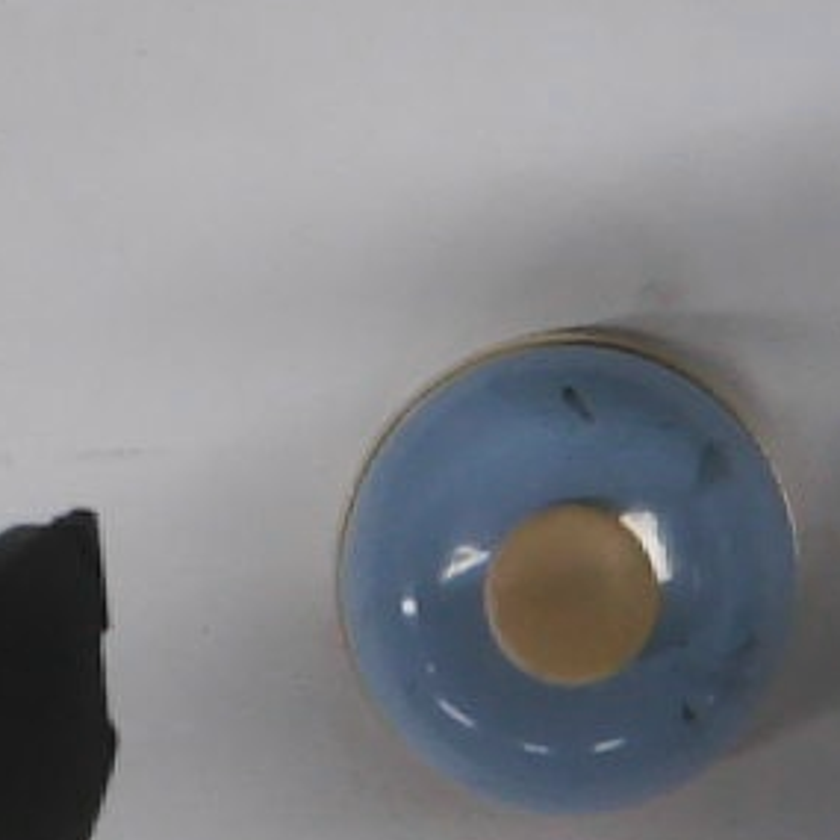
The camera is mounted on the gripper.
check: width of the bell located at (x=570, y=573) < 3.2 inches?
yep
